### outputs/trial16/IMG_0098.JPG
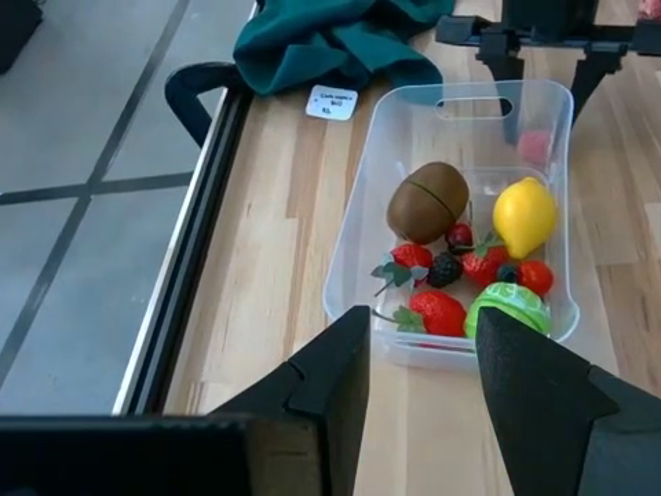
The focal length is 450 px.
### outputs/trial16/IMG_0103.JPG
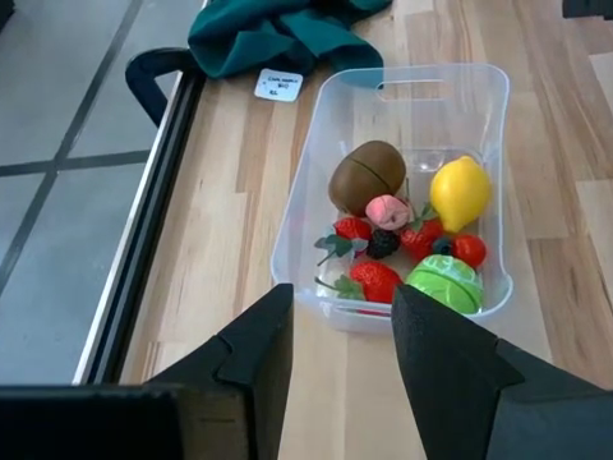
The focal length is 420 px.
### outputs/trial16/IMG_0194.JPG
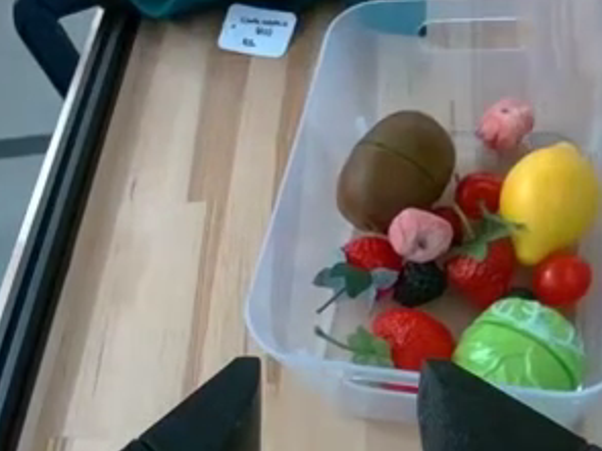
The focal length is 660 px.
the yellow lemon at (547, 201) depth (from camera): 28.8cm
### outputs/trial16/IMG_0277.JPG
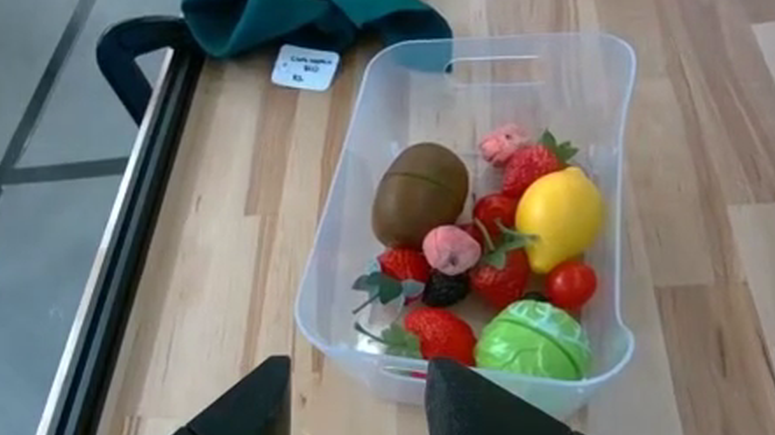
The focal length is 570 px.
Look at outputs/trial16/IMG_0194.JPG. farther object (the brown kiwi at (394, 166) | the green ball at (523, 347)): the brown kiwi
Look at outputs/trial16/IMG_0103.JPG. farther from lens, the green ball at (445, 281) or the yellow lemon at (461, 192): the yellow lemon
